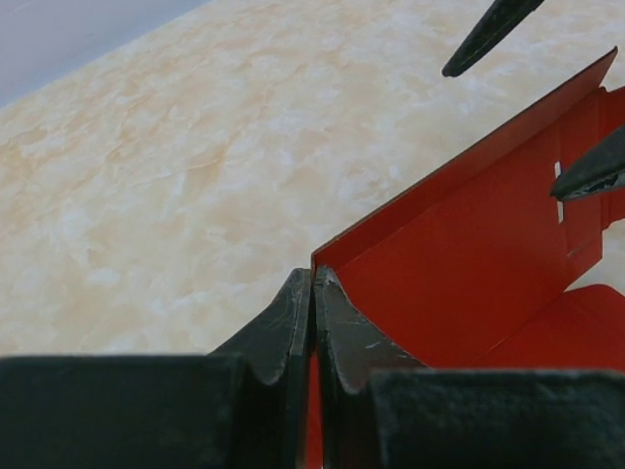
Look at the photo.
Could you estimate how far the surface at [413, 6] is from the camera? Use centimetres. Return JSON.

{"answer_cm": 45.1}

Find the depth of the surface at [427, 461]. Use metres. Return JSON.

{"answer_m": 0.030}

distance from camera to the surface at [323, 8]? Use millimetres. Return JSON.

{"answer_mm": 478}

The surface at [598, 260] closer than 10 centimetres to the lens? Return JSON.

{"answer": false}

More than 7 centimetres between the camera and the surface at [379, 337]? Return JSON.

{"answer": true}

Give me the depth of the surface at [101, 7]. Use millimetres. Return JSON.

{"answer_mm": 477}

